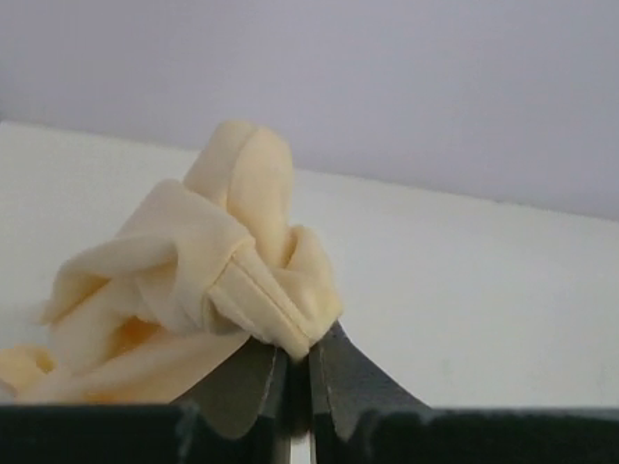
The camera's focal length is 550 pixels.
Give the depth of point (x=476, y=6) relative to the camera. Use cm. around 53.1 centimeters
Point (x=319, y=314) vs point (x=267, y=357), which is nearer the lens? point (x=267, y=357)
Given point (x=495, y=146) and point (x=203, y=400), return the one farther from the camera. point (x=495, y=146)
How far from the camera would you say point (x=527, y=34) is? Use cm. around 55.5 centimeters
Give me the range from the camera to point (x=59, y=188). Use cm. around 66.9 centimeters
